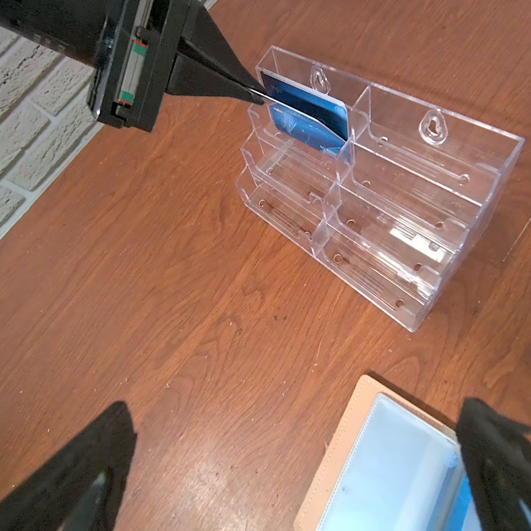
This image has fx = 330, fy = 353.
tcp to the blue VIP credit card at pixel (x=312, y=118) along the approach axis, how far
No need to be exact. Close to 8in.
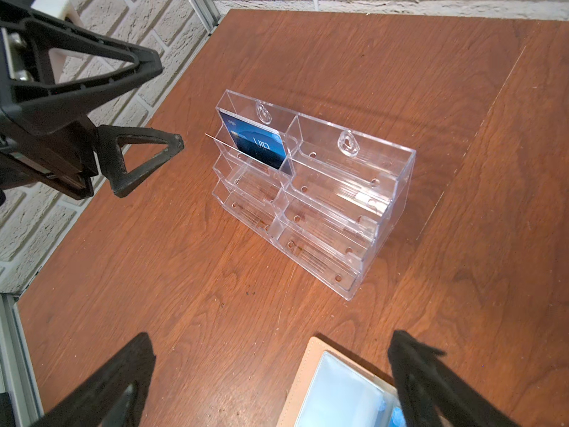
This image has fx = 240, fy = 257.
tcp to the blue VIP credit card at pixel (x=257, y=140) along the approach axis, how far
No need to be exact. Close to 7in.
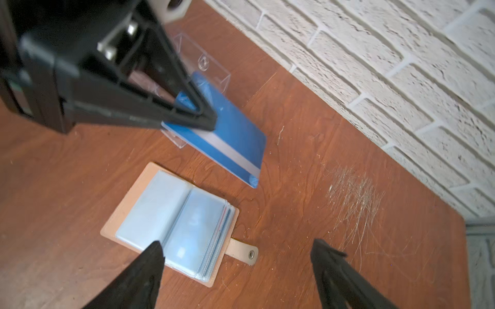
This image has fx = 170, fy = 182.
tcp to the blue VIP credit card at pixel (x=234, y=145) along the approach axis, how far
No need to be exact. Close to 3in.
